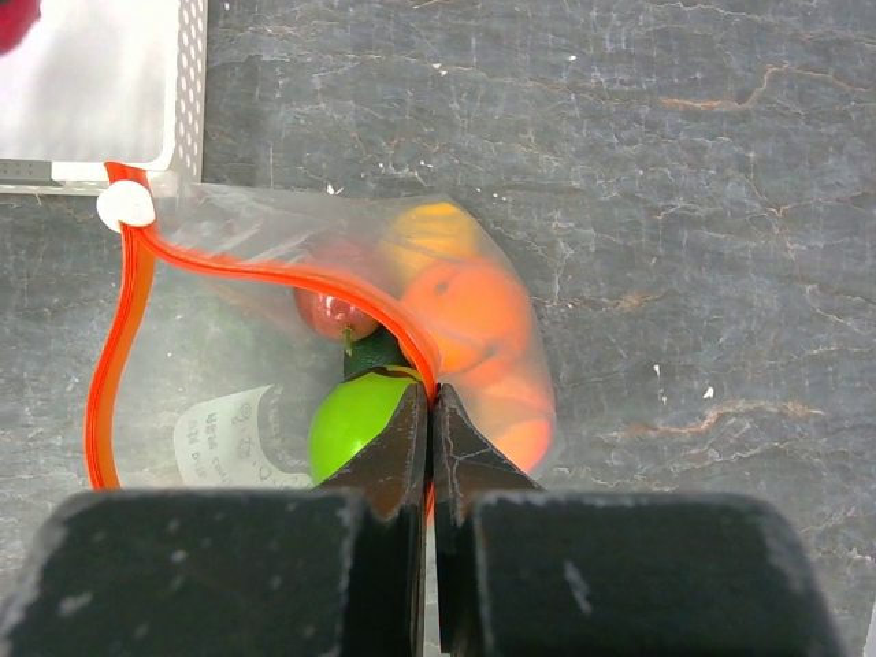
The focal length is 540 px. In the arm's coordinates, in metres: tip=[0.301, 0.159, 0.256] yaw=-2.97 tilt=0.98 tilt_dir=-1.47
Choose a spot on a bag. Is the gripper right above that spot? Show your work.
Bag: pixel (260, 293)
Going straight down, the gripper lands at: (399, 383)
Error right in the image: about -0.101 m
Error up in the image: about 0.064 m
Image right, in the arm's axes = (cos(yaw), sin(yaw)) = (cos(-2.97), sin(-2.97)) = (-0.985, -0.171)
Image up, in the arm's axes = (-sin(yaw), cos(yaw)) = (0.171, -0.985)
Move = error right * image right + error up * image up = -0.101 * (-0.985, -0.171) + 0.064 * (0.171, -0.985) = (0.110, -0.046) m
Target = tip + move = (0.301, 0.159) + (0.110, -0.046) = (0.411, 0.113) m
Length of the move = sqrt(0.110^2 + (-0.046)^2) = 0.119 m
Lined up (within 0.02 m)? 0.119 >= 0.02, so no
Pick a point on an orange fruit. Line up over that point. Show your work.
Orange fruit: pixel (427, 233)
Going straight down, the gripper lands at: (399, 383)
Error right in the image: about 0.019 m
Error up in the image: about 0.109 m
Image right, in the arm's axes = (cos(yaw), sin(yaw)) = (cos(-2.97), sin(-2.97)) = (-0.985, -0.171)
Image up, in the arm's axes = (-sin(yaw), cos(yaw)) = (0.171, -0.985)
Move = error right * image right + error up * image up = 0.019 * (-0.985, -0.171) + 0.109 * (0.171, -0.985) = (0.000, -0.111) m
Target = tip + move = (0.301, 0.159) + (0.000, -0.111) = (0.301, 0.048) m
Length of the move = sqrt(0.000^2 + (-0.111)^2) = 0.111 m
Lined up already (within 0.02 m)? 0.111 >= 0.02, so no
